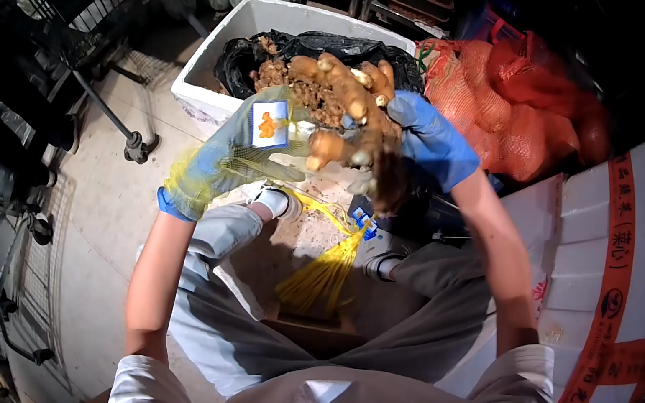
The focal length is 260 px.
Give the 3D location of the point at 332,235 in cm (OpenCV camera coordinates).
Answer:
(3.2, 10.7, 80.6)

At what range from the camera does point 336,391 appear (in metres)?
0.22

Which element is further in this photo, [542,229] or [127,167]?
[127,167]

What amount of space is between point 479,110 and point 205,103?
0.68 meters

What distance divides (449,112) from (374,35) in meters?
0.35

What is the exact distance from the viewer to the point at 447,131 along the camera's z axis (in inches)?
9.52

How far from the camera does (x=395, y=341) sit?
422mm

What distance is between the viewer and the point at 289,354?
445 mm

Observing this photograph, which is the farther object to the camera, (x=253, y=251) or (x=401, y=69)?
(x=253, y=251)

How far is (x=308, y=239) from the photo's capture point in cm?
79.9

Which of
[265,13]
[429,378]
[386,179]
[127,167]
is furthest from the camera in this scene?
[127,167]

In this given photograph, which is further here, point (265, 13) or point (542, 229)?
point (265, 13)

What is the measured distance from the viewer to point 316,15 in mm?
658

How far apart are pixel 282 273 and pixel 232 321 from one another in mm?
338

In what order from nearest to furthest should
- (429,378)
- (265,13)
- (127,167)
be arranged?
(429,378) < (265,13) < (127,167)

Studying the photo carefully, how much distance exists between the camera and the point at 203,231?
52.1 centimetres

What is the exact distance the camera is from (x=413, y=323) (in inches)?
17.08

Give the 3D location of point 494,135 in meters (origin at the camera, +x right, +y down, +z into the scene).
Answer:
(0.443, -0.163, 0.536)

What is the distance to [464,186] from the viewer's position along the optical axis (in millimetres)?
272

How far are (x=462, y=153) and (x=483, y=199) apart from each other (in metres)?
0.06

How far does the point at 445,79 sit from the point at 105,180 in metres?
1.19

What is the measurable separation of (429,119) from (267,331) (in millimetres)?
465

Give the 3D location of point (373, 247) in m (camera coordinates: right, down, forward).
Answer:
(0.163, 0.147, 0.808)
